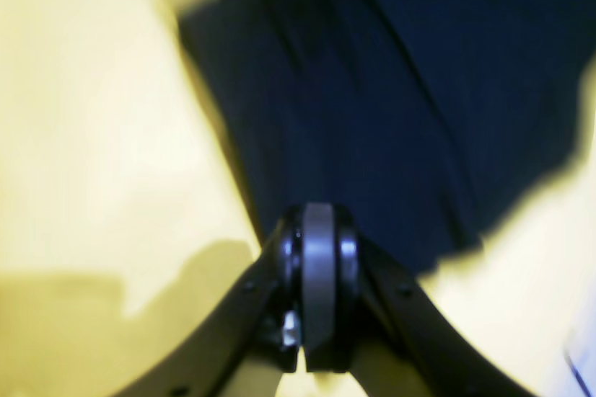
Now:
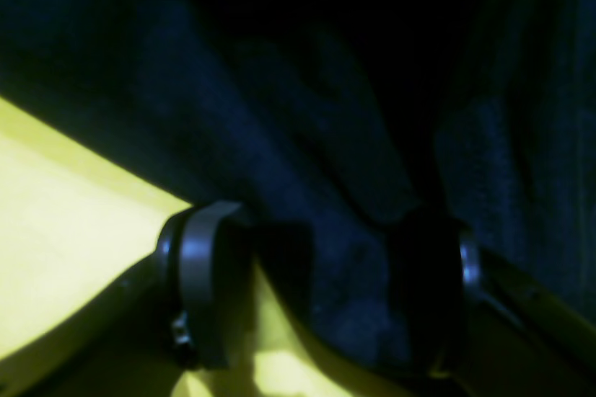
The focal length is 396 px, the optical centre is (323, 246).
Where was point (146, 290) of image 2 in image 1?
on the gripper
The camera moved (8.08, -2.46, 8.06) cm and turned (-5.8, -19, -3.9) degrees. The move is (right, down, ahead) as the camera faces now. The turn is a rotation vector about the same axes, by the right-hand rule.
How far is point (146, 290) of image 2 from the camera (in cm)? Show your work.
Same point in image 1: it moves with the camera, so can't triangulate
Depth ≈ 7.7 cm
